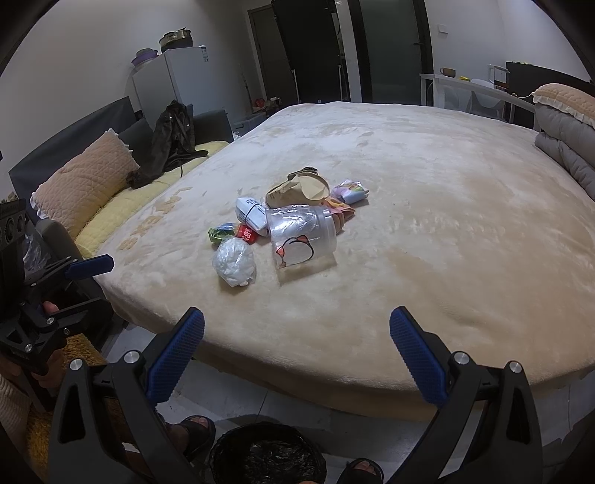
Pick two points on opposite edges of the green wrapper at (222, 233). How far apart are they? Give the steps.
Physical size ≈ 4.1 cm
Edge pixels: (209, 238), (235, 229)
Size in the image = √((235 − 209)² + (238 − 229)²) = 28 px
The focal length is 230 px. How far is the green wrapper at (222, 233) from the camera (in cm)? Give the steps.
Depth = focal length × physical size ÷ size in the image = 230 × 4.1 ÷ 28 = 33.7 cm
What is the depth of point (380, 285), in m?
0.236
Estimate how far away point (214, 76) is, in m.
1.491
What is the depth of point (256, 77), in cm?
280.3
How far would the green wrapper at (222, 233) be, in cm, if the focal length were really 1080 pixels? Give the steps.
Depth = focal length × physical size ÷ size in the image = 1080 × 4.1 ÷ 28 = 158.1 cm
